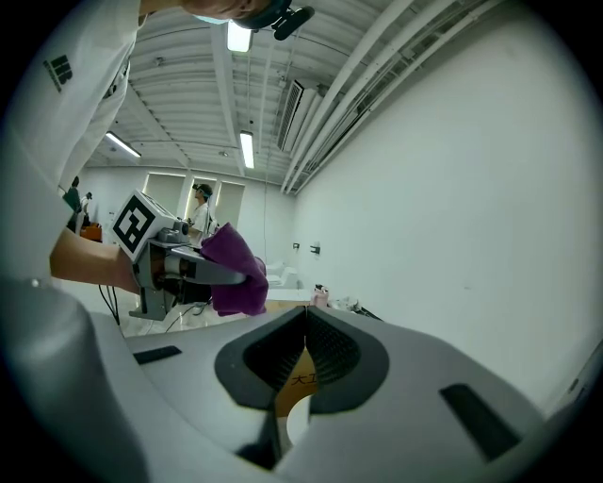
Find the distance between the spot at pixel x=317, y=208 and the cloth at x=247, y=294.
2.44m
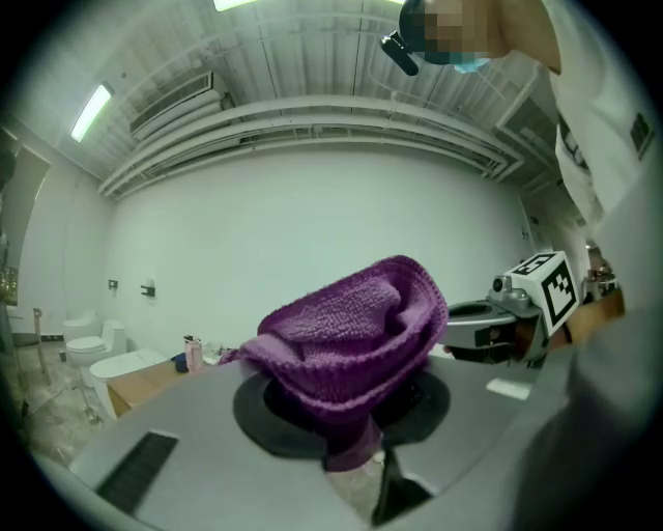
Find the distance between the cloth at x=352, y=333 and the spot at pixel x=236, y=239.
1.45m
